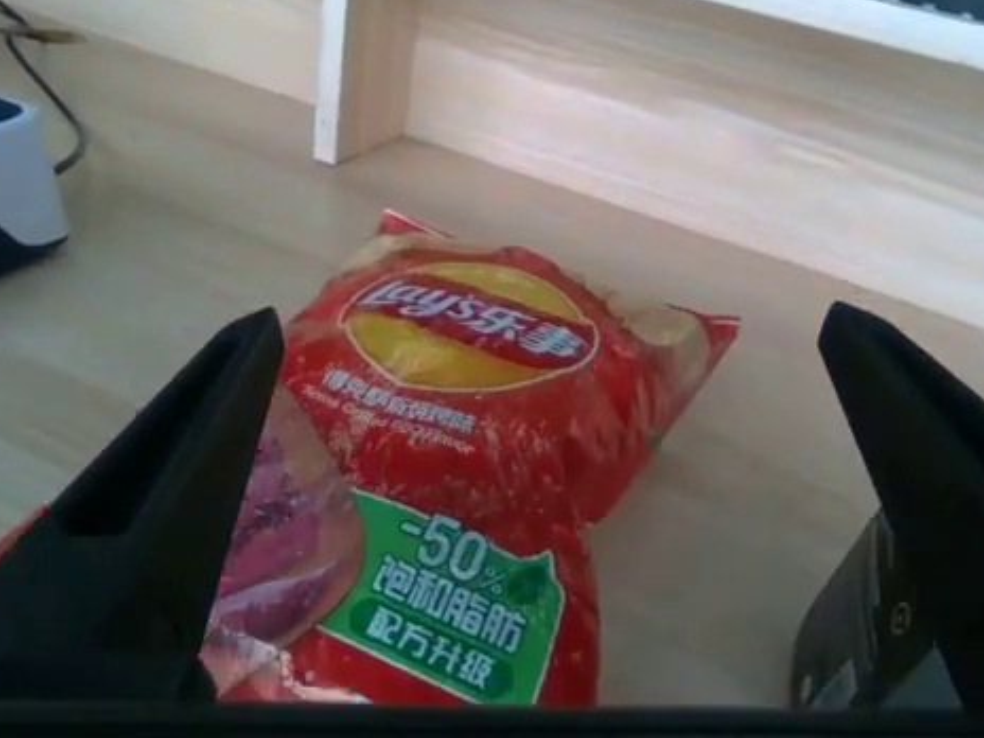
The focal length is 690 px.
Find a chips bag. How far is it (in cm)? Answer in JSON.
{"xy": [493, 380], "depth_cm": 19.3}
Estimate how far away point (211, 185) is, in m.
0.399
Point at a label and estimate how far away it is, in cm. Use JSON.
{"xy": [450, 609], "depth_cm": 14.8}
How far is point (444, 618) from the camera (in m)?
0.146
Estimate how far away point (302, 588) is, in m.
0.147
